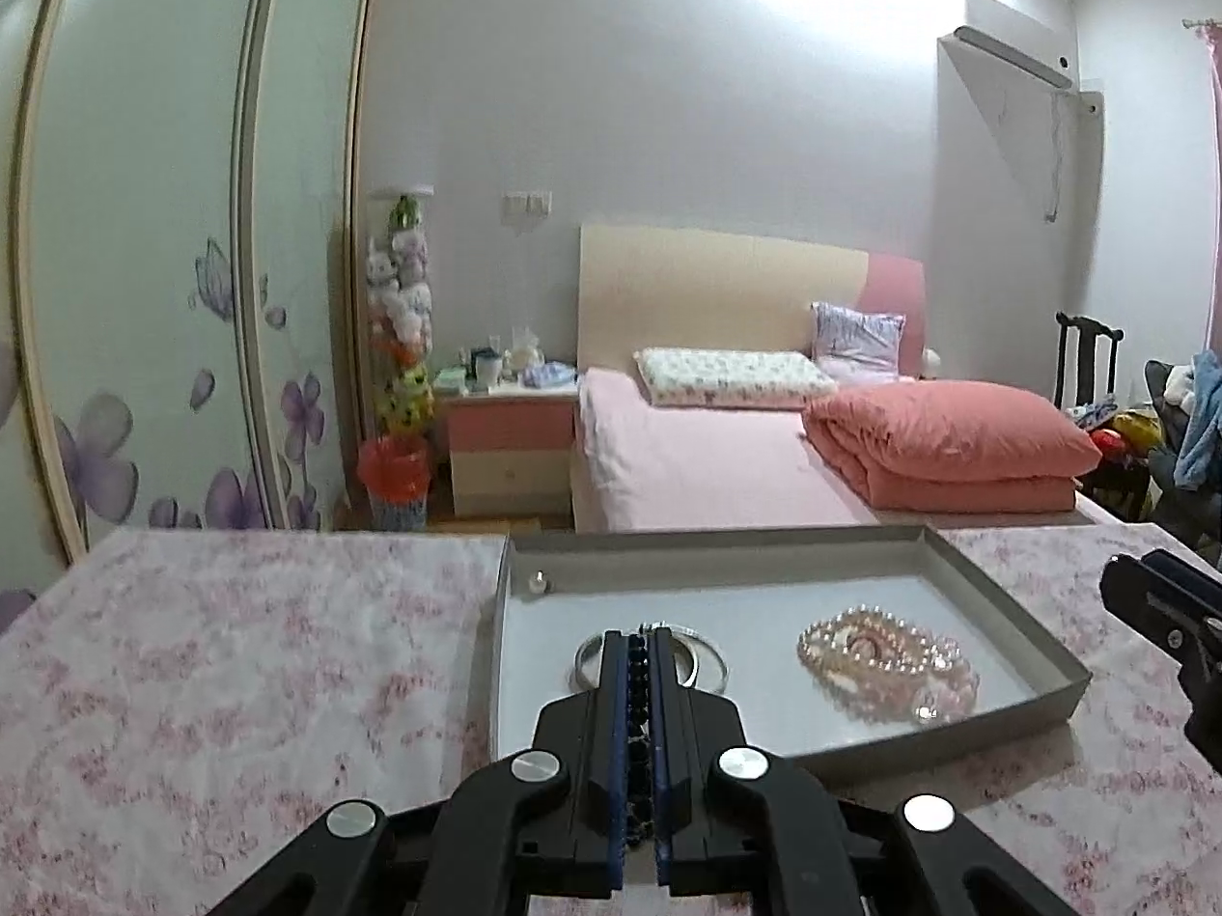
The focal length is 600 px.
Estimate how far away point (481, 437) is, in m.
2.00
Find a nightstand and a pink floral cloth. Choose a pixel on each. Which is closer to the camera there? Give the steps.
Nightstand: pixel (513, 435), depth ≈ 200.6 cm
Pink floral cloth: pixel (196, 692), depth ≈ 26.0 cm
Compare the depths: 26.0 < 200.6
Answer: pink floral cloth
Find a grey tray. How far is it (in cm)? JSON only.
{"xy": [748, 588], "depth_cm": 40.7}
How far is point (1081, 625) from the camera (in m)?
0.36
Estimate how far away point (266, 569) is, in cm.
38.7
